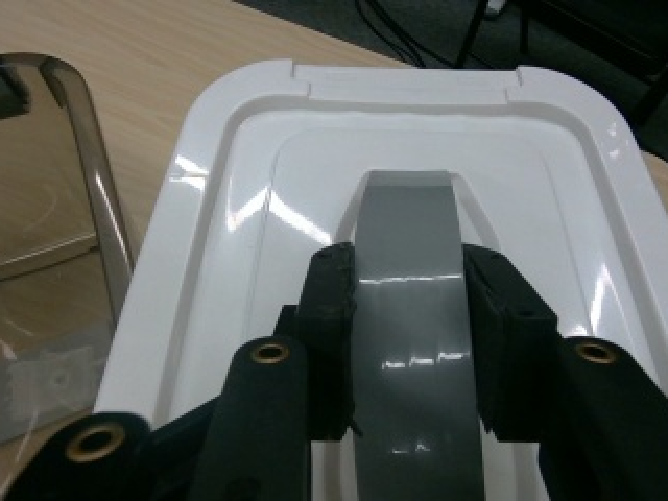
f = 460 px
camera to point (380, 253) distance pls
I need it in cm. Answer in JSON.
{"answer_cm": 10.1}
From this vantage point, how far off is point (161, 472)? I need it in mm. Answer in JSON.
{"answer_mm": 64}
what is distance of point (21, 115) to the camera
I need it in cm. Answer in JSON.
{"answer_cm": 25.1}
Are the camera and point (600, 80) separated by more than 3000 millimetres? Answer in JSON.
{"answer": false}
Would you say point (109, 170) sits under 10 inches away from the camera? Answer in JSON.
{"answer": true}
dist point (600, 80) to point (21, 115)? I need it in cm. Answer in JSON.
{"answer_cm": 157.0}
